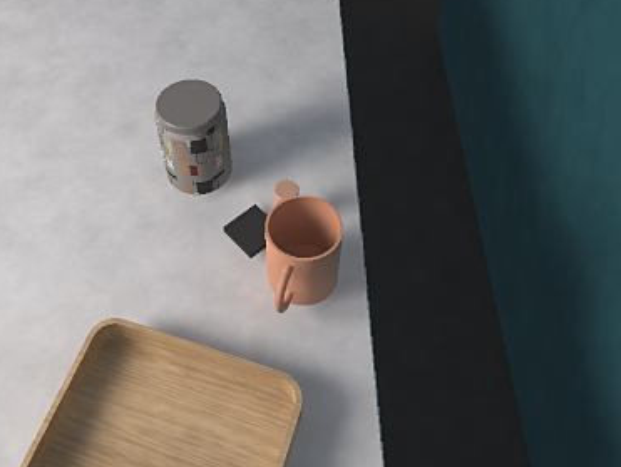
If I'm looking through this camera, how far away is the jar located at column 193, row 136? 83.0 centimetres
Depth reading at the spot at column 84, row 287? 85.4 centimetres
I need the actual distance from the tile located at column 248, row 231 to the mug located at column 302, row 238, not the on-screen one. 6.8 centimetres
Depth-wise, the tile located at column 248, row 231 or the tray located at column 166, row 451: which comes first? the tray
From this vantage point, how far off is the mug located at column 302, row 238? 88.0 centimetres
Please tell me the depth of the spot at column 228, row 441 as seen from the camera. 76.3 centimetres
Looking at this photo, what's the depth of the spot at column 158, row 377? 79.5 centimetres
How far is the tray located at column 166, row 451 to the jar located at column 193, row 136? 35.1 centimetres
